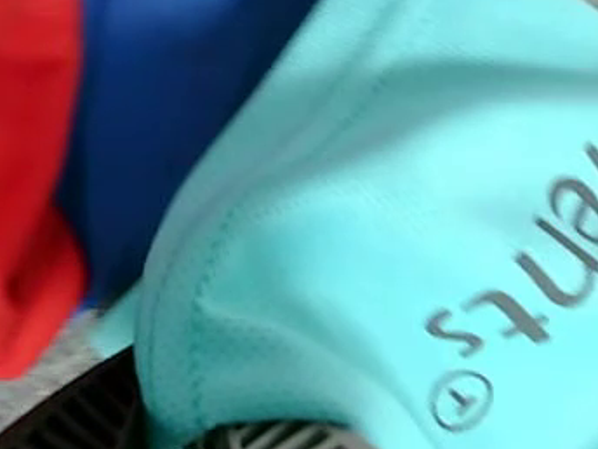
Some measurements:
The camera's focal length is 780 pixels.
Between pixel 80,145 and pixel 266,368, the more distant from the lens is pixel 80,145.
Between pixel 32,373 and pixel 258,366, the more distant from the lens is pixel 32,373.
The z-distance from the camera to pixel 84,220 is 0.16 metres.
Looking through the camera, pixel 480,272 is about 0.14 metres away.
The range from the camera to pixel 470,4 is 0.16 metres.
